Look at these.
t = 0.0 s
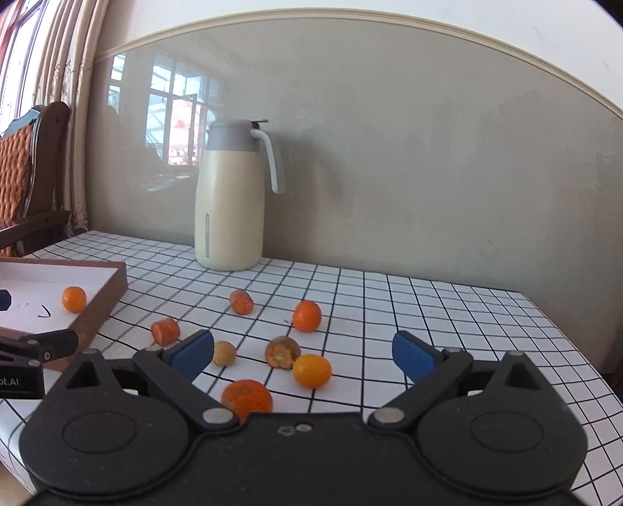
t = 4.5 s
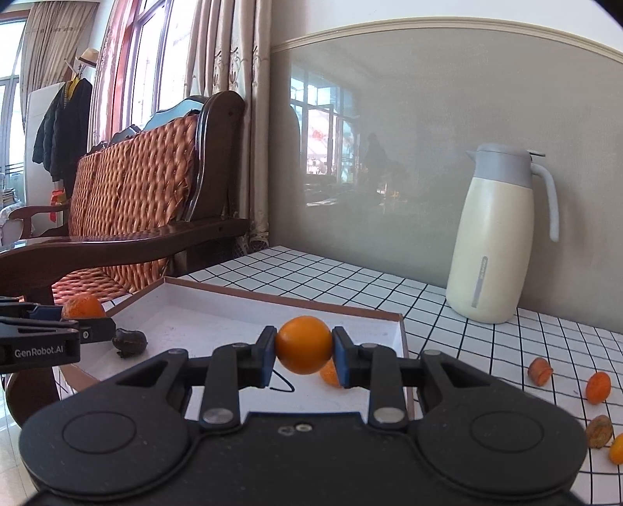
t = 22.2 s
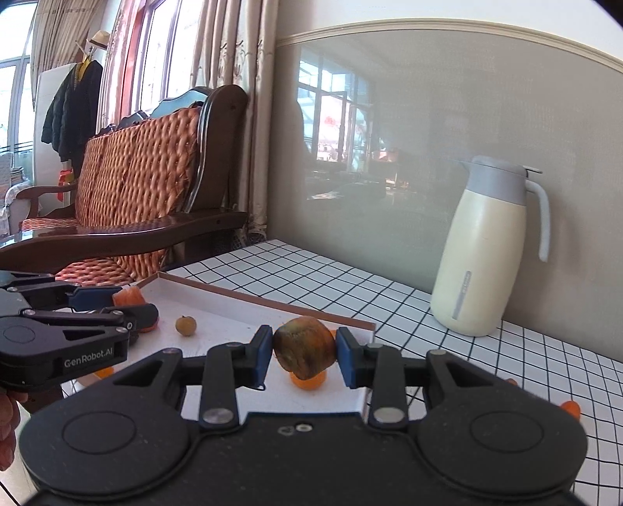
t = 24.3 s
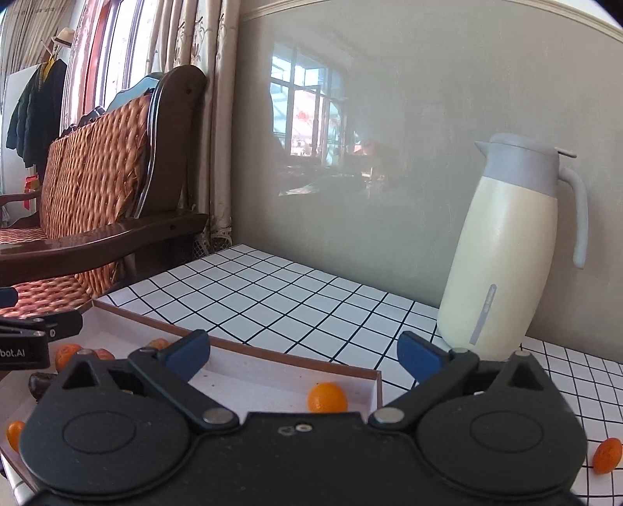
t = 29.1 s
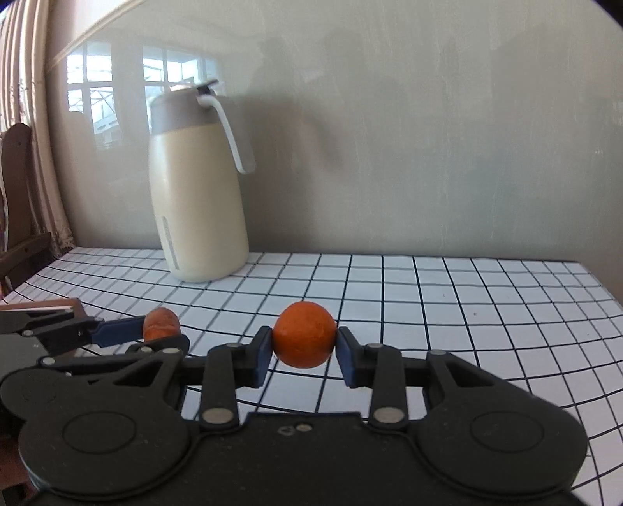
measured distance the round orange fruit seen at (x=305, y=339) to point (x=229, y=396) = 0.068 m
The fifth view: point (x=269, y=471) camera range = 0.042 m
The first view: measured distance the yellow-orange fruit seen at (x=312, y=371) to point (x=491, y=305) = 0.409 m
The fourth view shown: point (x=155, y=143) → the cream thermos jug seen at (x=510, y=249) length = 0.623 m
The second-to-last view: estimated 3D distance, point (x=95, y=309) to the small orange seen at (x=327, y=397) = 0.284 m
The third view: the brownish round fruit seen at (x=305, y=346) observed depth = 0.126 m
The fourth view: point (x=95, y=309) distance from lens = 0.282 m
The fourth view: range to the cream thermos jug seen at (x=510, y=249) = 0.261 m
